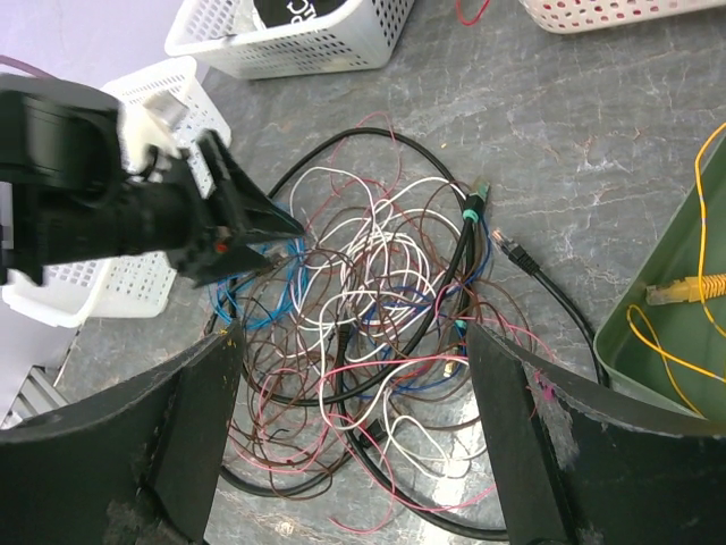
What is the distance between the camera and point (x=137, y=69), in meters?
0.719
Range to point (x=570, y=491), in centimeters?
7.8
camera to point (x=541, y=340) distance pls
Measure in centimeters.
30.8
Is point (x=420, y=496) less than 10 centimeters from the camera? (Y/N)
N.
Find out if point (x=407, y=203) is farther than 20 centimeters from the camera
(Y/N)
Y.
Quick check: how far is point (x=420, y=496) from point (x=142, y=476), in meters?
0.276
